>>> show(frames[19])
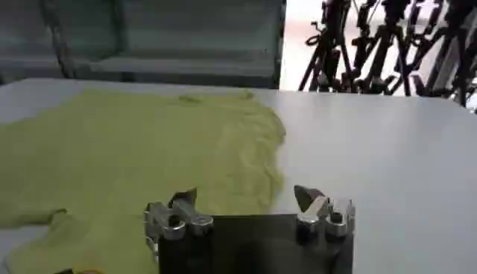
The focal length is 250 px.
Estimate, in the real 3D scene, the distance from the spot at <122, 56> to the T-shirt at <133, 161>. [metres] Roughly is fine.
1.20
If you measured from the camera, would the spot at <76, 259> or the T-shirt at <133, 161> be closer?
spot at <76, 259>
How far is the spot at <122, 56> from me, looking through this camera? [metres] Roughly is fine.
1.34
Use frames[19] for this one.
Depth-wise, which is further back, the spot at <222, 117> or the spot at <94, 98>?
spot at <94, 98>
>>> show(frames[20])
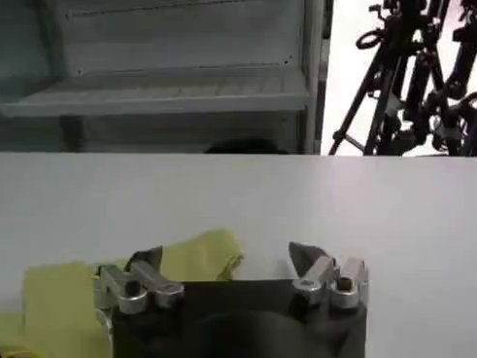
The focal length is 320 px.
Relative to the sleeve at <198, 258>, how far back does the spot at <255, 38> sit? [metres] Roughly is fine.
0.86
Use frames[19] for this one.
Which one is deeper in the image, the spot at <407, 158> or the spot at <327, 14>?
spot at <327, 14>
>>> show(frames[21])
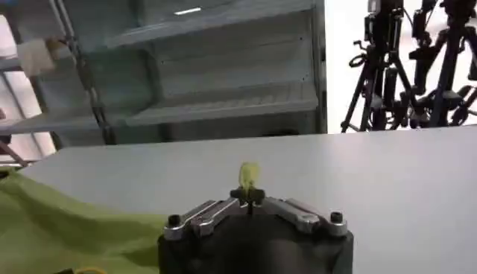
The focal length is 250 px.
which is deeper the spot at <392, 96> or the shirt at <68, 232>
spot at <392, 96>
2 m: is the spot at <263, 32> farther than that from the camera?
no
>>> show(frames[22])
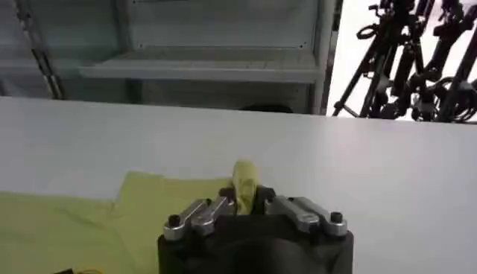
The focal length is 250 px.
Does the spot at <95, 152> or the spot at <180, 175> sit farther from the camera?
spot at <95, 152>
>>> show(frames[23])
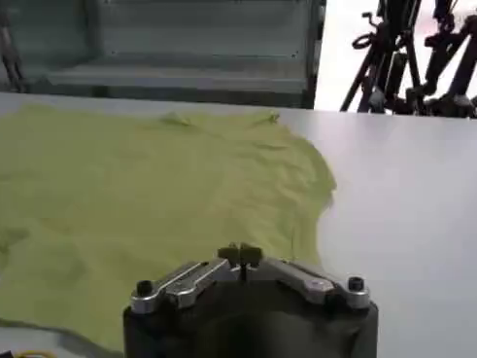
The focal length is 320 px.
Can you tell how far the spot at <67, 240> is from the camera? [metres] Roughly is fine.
0.25
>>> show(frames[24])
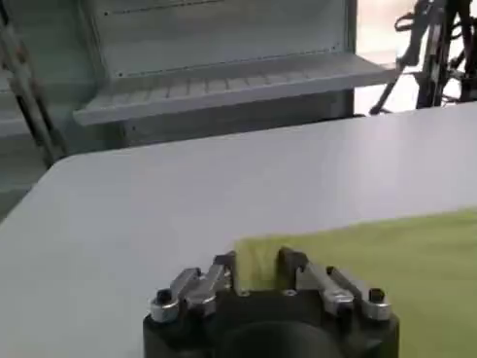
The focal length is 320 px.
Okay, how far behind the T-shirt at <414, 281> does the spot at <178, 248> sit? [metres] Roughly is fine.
0.05
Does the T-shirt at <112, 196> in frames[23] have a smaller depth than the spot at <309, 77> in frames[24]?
yes
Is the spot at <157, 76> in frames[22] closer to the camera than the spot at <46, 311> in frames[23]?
no
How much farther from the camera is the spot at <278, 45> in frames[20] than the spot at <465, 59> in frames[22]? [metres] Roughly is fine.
0.29
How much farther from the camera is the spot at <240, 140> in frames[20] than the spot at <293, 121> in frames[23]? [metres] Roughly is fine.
0.71
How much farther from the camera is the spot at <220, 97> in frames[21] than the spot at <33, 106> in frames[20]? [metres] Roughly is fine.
0.35
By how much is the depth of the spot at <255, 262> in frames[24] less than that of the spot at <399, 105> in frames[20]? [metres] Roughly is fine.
0.65
